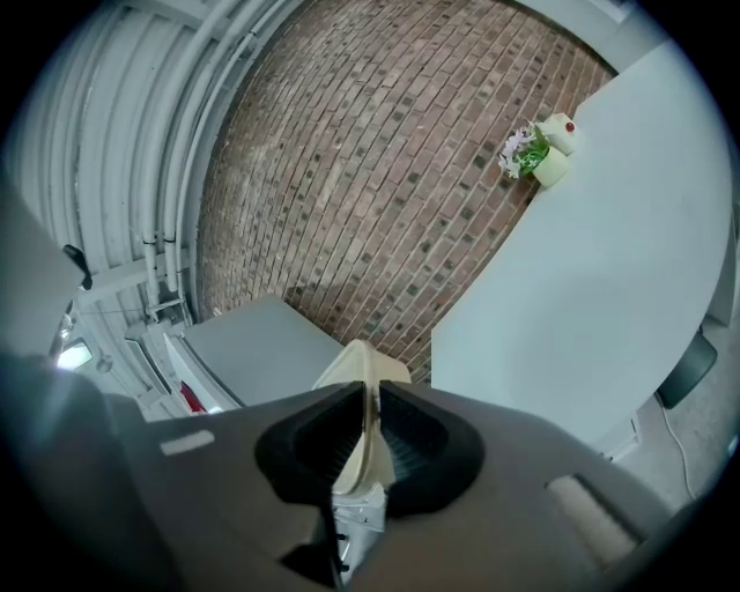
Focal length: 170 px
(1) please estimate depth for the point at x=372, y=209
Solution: Estimated at 61.8cm.
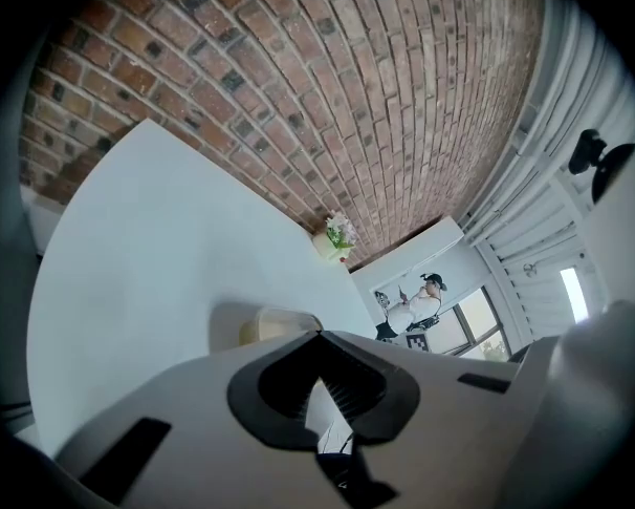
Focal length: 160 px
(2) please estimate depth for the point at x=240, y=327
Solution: Estimated at 19.2cm.
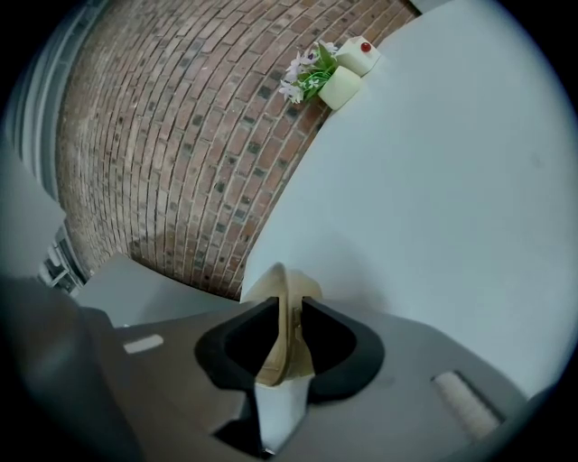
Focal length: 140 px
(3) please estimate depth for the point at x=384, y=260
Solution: Estimated at 10.1cm.
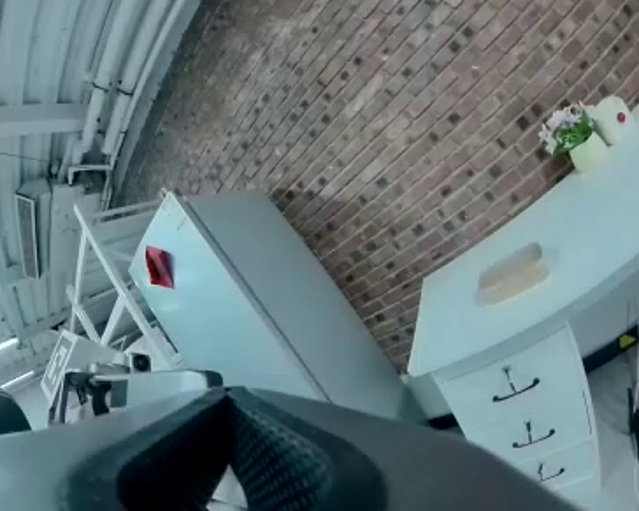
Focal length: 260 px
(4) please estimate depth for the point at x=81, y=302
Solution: Estimated at 135.0cm.
